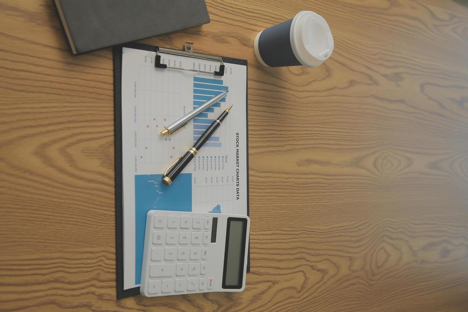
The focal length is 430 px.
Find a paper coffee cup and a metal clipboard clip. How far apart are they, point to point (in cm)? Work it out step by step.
Paper coffee cup: pixel (295, 41), depth ≈ 54.6 cm
Metal clipboard clip: pixel (190, 54), depth ≈ 55.1 cm
Difference in the image plane ≈ 13.5 cm
Depth difference = 55.1 − 54.6 = 0.5 cm
Straight-line distance = √(difference in the image plane² + depth difference²) = √(13.5² + 0.5²) = 13.5 cm
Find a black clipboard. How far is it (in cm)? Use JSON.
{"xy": [118, 160], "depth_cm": 50.6}
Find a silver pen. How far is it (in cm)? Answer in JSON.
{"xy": [192, 114], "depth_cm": 54.0}
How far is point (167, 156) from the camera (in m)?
0.53
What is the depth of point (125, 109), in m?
0.51
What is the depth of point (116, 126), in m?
0.51
